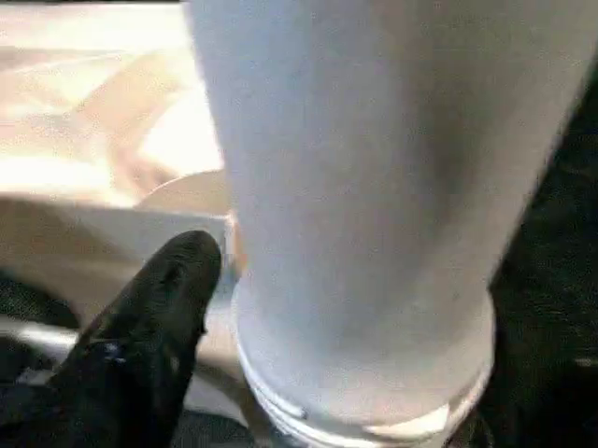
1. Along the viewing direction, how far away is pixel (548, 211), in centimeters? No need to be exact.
About 19 cm.
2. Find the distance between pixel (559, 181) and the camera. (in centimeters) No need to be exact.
About 21 cm.
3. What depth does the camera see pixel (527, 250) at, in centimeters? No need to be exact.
About 17 cm.
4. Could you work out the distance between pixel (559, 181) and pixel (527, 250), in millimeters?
About 66 mm.
